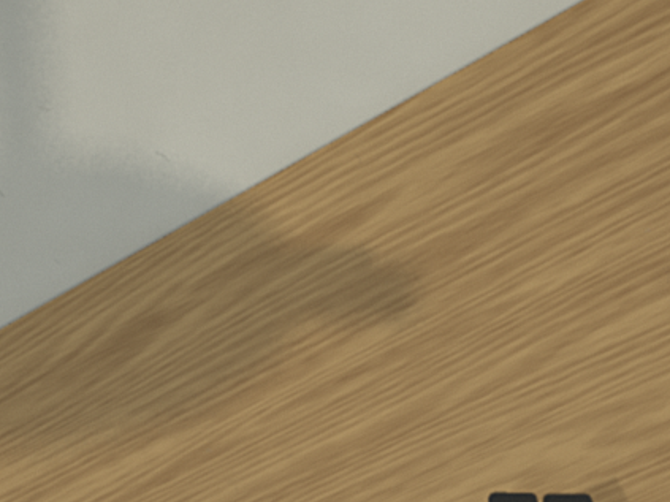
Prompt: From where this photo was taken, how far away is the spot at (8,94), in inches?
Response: 9.6 inches or so.

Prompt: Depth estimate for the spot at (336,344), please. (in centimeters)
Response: Depth: 26.3 centimeters.

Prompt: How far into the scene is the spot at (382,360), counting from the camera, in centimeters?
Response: Roughly 26.4 centimeters from the viewpoint.

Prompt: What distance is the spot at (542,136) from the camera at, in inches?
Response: 9.2 inches, roughly.

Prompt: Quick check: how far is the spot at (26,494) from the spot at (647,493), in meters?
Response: Somewhere around 0.231 meters.

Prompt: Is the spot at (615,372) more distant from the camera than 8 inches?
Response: yes

